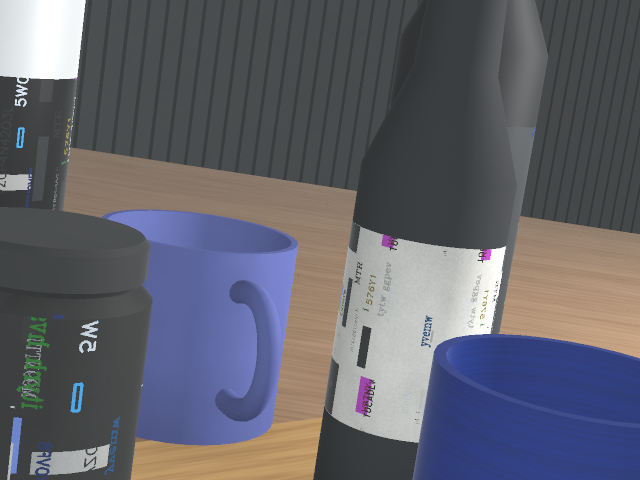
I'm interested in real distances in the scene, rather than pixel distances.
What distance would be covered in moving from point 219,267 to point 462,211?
0.123 m

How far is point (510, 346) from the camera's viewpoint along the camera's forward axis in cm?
32.3

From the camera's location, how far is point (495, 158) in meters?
0.446

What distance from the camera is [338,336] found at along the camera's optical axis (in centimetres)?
47.1

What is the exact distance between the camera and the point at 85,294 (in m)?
0.362

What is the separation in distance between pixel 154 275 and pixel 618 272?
686 mm

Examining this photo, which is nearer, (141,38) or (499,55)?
(499,55)

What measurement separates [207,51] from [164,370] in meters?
2.714

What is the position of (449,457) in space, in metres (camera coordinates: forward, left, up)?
(0.279, -0.030, -0.050)

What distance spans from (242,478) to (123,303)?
0.153m

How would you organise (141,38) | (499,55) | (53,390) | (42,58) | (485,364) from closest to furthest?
(485,364) < (53,390) < (42,58) < (499,55) < (141,38)

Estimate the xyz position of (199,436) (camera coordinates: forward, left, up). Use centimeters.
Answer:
(53.0, 5.2, -8.5)

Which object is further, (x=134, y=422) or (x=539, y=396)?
(x=134, y=422)

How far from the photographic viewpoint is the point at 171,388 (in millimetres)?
524

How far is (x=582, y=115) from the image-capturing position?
3.914m

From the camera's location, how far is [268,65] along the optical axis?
3275 mm

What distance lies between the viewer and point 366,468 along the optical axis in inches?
18.10
